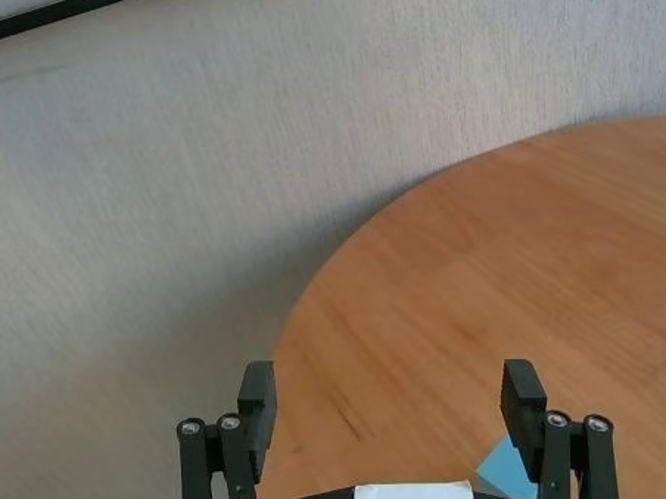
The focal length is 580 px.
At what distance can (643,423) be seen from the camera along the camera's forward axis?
323 millimetres

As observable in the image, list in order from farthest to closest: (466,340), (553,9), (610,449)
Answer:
(553,9) → (466,340) → (610,449)

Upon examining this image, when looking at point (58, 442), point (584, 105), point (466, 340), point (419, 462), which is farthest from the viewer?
point (58, 442)

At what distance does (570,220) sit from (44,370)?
1.748 feet

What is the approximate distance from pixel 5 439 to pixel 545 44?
697 mm

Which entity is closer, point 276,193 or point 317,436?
point 317,436

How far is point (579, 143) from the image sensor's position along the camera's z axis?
1.782ft

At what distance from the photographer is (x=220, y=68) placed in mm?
469

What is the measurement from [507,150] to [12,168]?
1.469ft

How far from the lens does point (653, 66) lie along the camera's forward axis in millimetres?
560

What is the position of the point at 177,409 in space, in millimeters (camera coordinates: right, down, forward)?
(-180, 186, 684)

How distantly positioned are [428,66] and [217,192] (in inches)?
8.76

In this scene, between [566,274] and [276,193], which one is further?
[276,193]

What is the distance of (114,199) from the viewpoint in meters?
0.516

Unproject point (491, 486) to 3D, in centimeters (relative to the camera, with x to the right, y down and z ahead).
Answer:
(8.0, 11.9, 29.3)

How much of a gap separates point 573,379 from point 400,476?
0.123 meters

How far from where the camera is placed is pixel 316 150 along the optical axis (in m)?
0.532

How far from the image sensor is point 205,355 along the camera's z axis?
2.119 ft

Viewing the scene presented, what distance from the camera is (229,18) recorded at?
449mm

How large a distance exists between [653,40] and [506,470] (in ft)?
1.515

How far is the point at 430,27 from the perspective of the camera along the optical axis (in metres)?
0.488

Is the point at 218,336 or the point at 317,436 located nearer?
the point at 317,436

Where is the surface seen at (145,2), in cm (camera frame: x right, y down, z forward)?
(-14.1, -18.6, 42.8)
